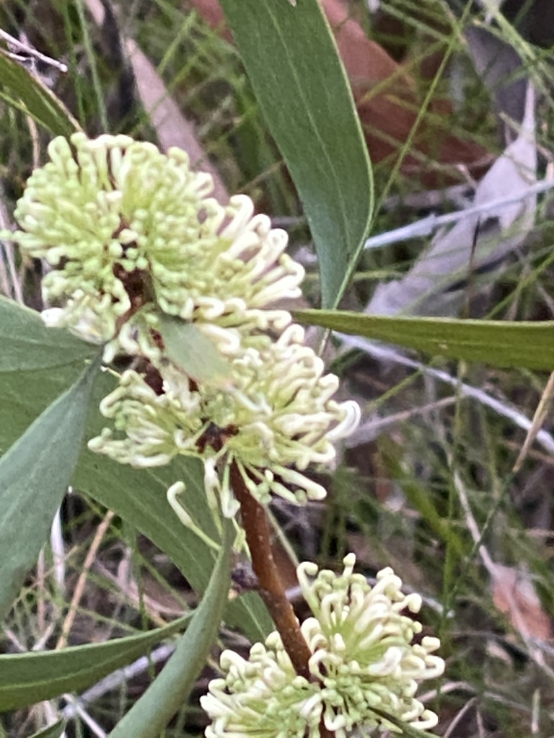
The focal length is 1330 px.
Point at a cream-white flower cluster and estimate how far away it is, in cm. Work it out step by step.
Location: (202, 281)
Opposite edges: (57, 140), (314, 496)
Span in the image = √((314 - 57)² + (496 - 140)²) = 439 px
Real span ≈ 6.4 cm
Depth = focal length · real span / span in the image = 1330 · 6.4 / 439 = 19.4 cm
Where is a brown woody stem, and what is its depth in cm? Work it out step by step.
Location: (270, 575)
Opposite edges: (234, 461), (306, 678)
Span in the image = √((306 - 234)² + (678 - 461)²) = 229 px
Real span ≈ 3.8 cm
Depth = focal length · real span / span in the image = 1330 · 3.8 / 229 = 22.1 cm
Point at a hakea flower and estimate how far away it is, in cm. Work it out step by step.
Location: (148, 241)
Opposite edges: (20, 199), (299, 292)
Span in the image = √((299 - 20)² + (292 - 199)²) = 294 px
Real span ≈ 4.2 cm
Depth = focal length · real span / span in the image = 1330 · 4.2 / 294 = 19.0 cm
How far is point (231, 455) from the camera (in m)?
0.20
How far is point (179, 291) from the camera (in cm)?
18.4
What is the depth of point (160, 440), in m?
0.20
